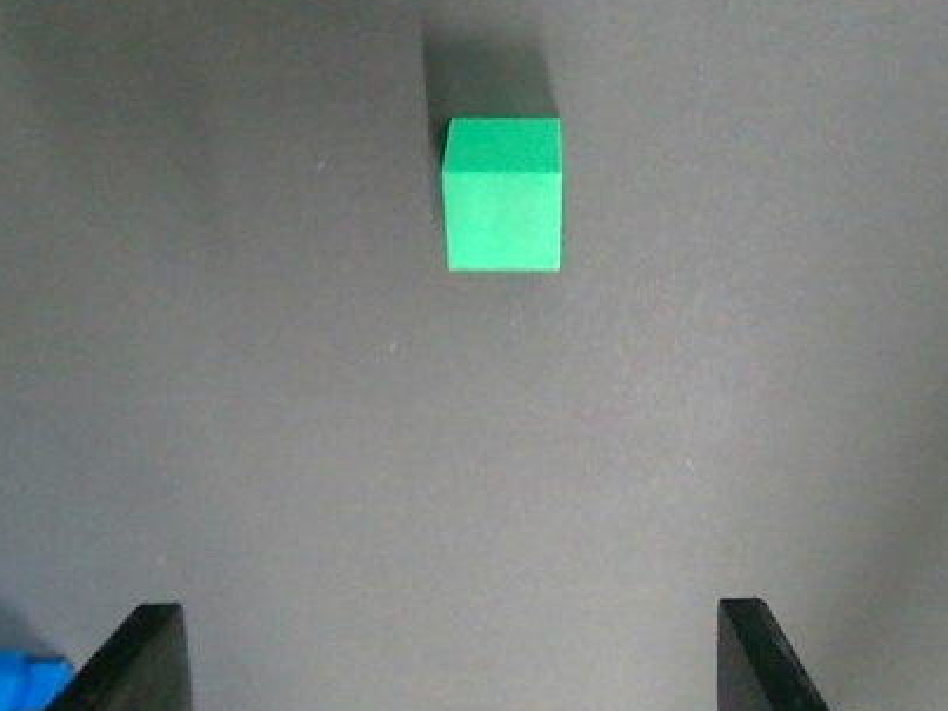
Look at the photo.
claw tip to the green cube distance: 5.8 in
